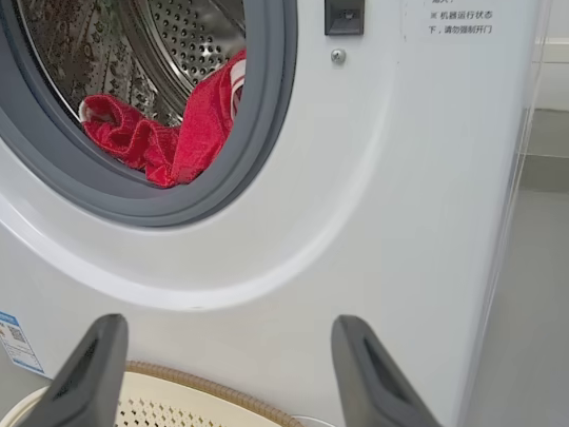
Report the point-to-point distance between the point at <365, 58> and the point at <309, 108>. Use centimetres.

roughly 4.8 centimeters

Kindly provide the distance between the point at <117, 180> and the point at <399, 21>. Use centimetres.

It's about 30.9 centimeters.

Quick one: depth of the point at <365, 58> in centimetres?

31.0 centimeters, roughly.

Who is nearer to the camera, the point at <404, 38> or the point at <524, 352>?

the point at <404, 38>

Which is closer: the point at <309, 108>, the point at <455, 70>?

The point at <455, 70> is the nearer one.

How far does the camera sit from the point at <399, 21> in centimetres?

Looks like 28.5 centimeters.

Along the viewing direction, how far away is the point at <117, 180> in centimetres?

About 49.0 centimeters from the camera.

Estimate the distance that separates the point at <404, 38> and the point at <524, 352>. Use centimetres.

approx 56.4 centimeters

